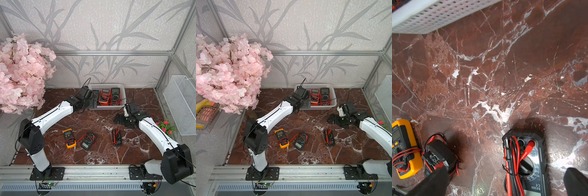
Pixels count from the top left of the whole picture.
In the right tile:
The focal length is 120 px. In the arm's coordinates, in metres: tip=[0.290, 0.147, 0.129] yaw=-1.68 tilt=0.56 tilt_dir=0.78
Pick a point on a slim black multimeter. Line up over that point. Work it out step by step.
Slim black multimeter: at (527, 162)
Spot straight below the gripper: (536, 128)
Error right in the picture ≈ -0.009 m
Error up in the picture ≈ -0.050 m
Picture right, in the arm's axes = (cos(yaw), sin(yaw)) = (cos(-1.68), sin(-1.68)) = (-0.109, -0.994)
Picture up, in the arm's axes = (-sin(yaw), cos(yaw)) = (0.994, -0.109)
Move = error right × picture right + error up × picture up = -0.009 × (-0.109, -0.994) + (-0.050) × (0.994, -0.109) = (-0.049, 0.014) m
Target = tip + move = (0.290, 0.147) + (-0.049, 0.014) = (0.241, 0.161) m
Distance to move = √((-0.049)² + 0.014²) = 0.051 m
Lined up before the move (within 0.02 m)? 0.051 ≥ 0.02, so no
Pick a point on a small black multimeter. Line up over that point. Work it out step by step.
Small black multimeter: at (439, 153)
Spot straight below the gripper: (536, 128)
Error right in the picture ≈ -0.183 m
Error up in the picture ≈ -0.065 m
Picture right, in the arm's axes = (cos(yaw), sin(yaw)) = (cos(-1.68), sin(-1.68)) = (-0.109, -0.994)
Picture up, in the arm's axes = (-sin(yaw), cos(yaw)) = (0.994, -0.109)
Move = error right × picture right + error up × picture up = -0.183 × (-0.109, -0.994) + (-0.065) × (0.994, -0.109) = (-0.045, 0.189) m
Target = tip + move = (0.290, 0.147) + (-0.045, 0.189) = (0.245, 0.336) m
Distance to move = √((-0.045)² + 0.189²) = 0.194 m
Lined up before the move (within 0.02 m)? 0.194 ≥ 0.02, so no
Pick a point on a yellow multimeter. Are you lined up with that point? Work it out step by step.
Yellow multimeter: at (402, 149)
Spot straight below the gripper: (536, 128)
Error right in the picture ≈ -0.340 m
Error up in the picture ≈ -0.098 m
Picture right, in the arm's axes = (cos(yaw), sin(yaw)) = (cos(-1.68), sin(-1.68)) = (-0.109, -0.994)
Picture up, in the arm's axes = (-sin(yaw), cos(yaw)) = (0.994, -0.109)
Move = error right × picture right + error up × picture up = -0.340 × (-0.109, -0.994) + (-0.098) × (0.994, -0.109) = (-0.060, 0.349) m
Target = tip + move = (0.290, 0.147) + (-0.060, 0.349) = (0.230, 0.496) m
Distance to move = √((-0.060)² + 0.349²) = 0.354 m
Lined up (within 0.02 m)? 0.354 ≥ 0.02, so no
